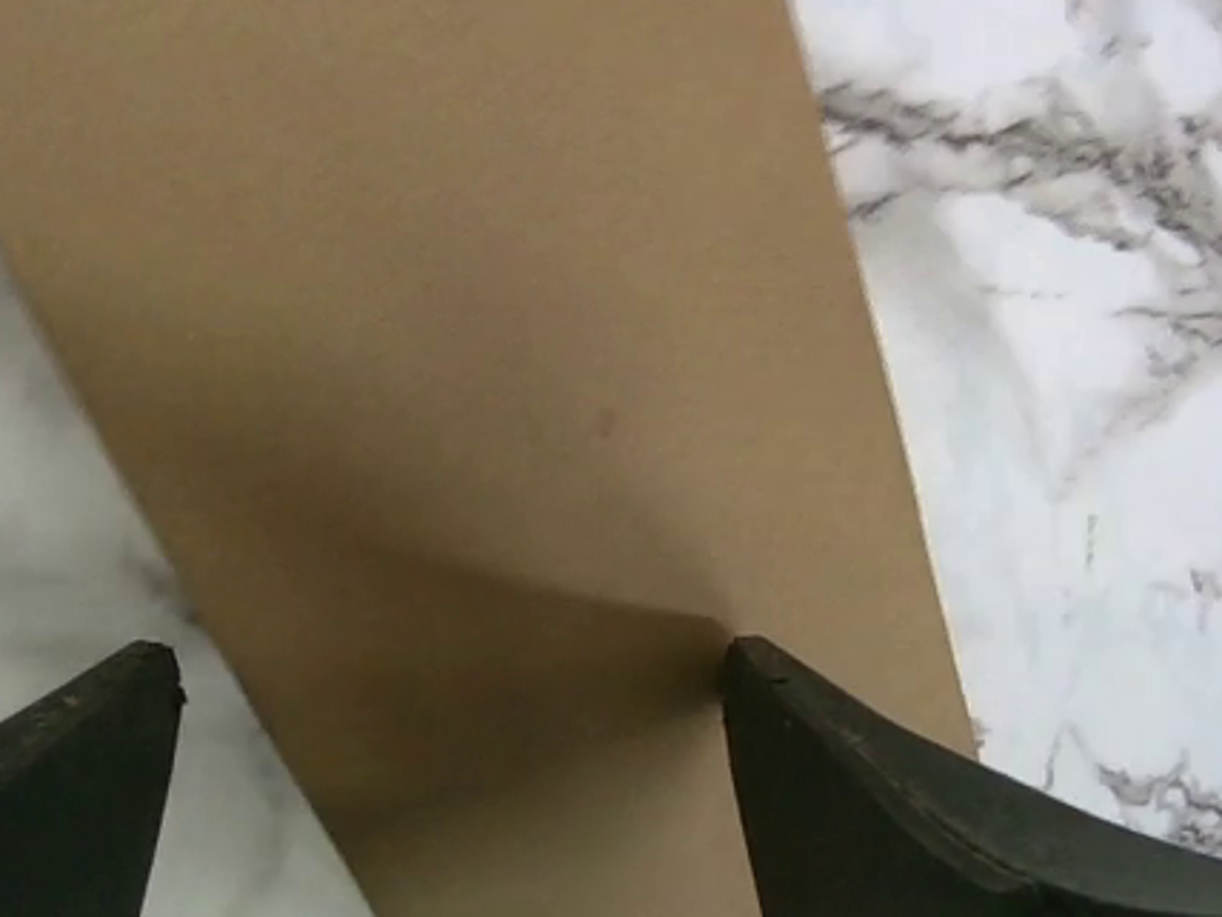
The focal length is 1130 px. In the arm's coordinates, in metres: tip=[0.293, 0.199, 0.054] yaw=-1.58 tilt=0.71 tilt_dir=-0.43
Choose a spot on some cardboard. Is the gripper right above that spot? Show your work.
Cardboard: pixel (384, 152)
Spot straight below the gripper: (444, 665)
Error right in the image: about -0.011 m
Error up in the image: about 0.064 m
Image right, in the arm's axes = (cos(yaw), sin(yaw)) = (cos(-1.58), sin(-1.58)) = (-0.009, -1.000)
Image up, in the arm's axes = (-sin(yaw), cos(yaw)) = (1.000, -0.009)
Move = error right * image right + error up * image up = -0.011 * (-0.009, -1.000) + 0.064 * (1.000, -0.009) = (0.064, 0.010) m
Target = tip + move = (0.293, 0.199) + (0.064, 0.010) = (0.357, 0.209) m
Distance to move = sqrt(0.064^2 + 0.010^2) = 0.065 m
Lined up (within 0.02 m)? 0.065 >= 0.02, so no
